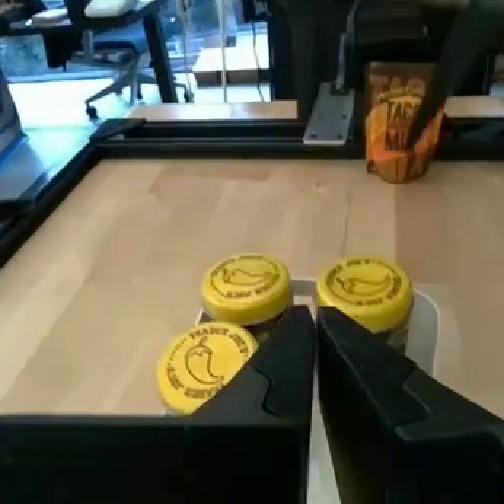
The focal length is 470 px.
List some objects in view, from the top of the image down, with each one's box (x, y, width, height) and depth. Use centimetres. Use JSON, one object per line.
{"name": "office chair", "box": [73, 19, 119, 100], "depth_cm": 278.7}
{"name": "yellow lid jar", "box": [201, 253, 92, 88], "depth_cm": 24.3}
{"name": "yellow lid jar", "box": [316, 258, 98, 93], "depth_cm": 23.3}
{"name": "white tray", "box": [197, 278, 243, 226], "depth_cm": 27.4}
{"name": "yellow lid jar", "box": [157, 322, 101, 92], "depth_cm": 21.4}

